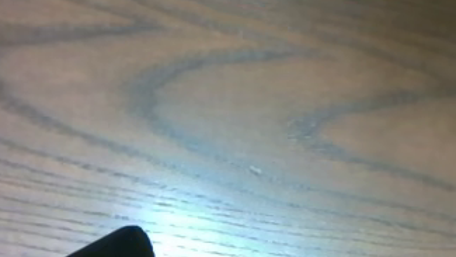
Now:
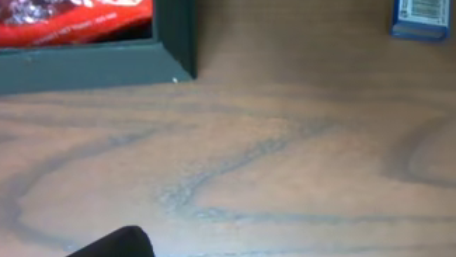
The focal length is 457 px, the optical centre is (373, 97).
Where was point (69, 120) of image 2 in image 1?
[214, 22]
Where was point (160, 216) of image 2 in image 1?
[282, 140]
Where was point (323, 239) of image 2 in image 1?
[434, 203]
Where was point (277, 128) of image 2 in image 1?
[413, 80]
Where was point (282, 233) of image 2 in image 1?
[395, 187]
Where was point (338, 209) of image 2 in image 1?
[455, 178]
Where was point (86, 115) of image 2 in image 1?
[230, 22]
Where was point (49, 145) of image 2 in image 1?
[192, 43]
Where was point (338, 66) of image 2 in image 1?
out of view
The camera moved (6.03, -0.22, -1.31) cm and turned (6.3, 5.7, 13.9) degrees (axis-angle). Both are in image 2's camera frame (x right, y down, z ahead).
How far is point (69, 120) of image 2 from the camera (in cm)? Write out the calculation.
Same point in image 1: (214, 22)
Lens distortion: small
With the camera's turn undone = (214, 22) rotated by (-6.3, -5.7, -13.9) degrees = (155, 118)
Disparity in x = 155 - 69 = 86 px
Pixels from centre = 155 - 373 = -218 px
Depth = (focal length * move right - pixels from centre * move ahead) / disparity = (457 * 6.03 - (-218) * (-1.31)) / 86 = (2755.71 - 285.58) / 86 = 2470.13 / 86 = 28.7 cm
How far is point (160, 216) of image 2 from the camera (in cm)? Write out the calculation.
Same point in image 1: (282, 140)
Lens distortion: small
With the camera's turn undone = (282, 140) rotated by (-6.3, -5.7, -13.9) degrees = (252, 220)
Disparity in x = 252 - 160 = 92 px
Pixels from centre = 252 - 373 = -121 px
Depth = (focal length * move right - pixels from centre * move ahead) / disparity = (457 * 6.03 - (-121) * (-1.31)) / 92 = (2755.71 - 158.51) / 92 = 2597.2 / 92 = 28.2 cm
